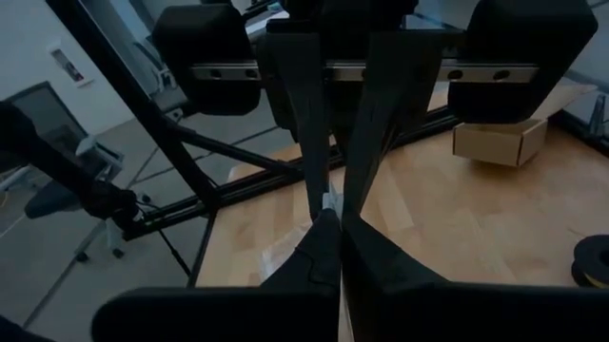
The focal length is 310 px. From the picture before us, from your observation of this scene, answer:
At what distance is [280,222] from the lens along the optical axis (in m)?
0.631

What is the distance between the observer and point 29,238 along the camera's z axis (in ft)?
9.447

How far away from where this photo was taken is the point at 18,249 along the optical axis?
277.7 centimetres

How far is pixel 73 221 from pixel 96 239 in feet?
2.174

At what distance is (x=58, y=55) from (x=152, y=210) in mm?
4879

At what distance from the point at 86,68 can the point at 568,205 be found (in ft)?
18.292

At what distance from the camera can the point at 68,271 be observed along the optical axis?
2.163m

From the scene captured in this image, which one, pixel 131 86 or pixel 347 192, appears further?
pixel 131 86

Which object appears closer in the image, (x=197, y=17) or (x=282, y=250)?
(x=197, y=17)

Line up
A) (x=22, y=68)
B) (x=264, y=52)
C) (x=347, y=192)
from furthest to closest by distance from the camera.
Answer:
(x=22, y=68) → (x=264, y=52) → (x=347, y=192)

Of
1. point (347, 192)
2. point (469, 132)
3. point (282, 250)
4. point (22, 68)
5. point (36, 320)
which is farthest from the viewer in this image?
point (22, 68)

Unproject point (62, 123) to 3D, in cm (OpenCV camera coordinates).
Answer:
(-159.7, -31.8, 199.1)

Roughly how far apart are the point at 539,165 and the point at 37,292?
286.6 centimetres

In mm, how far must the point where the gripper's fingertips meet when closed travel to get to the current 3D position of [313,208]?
11

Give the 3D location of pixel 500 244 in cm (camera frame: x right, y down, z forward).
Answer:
(26.3, 9.8, 41.7)

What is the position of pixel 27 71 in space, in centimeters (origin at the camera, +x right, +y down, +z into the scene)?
(-388.1, -139.9, 423.5)

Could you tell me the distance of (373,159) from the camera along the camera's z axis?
0.387 ft

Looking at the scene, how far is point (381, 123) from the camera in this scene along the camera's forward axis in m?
0.121

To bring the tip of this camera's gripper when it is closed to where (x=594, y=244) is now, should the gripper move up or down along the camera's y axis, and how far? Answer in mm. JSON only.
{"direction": "down", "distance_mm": 62}

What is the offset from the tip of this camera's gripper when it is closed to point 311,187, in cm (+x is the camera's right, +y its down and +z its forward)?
(-0.9, -1.3, 0.7)

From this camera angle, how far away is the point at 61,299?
1.920m

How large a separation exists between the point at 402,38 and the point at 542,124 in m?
0.499

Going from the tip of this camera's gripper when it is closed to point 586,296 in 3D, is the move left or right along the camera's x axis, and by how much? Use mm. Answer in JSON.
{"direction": "right", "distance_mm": 21}

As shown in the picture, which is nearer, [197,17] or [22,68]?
[197,17]

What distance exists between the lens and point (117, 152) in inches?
87.48

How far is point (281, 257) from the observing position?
55.3cm

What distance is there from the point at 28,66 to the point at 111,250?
389.0cm
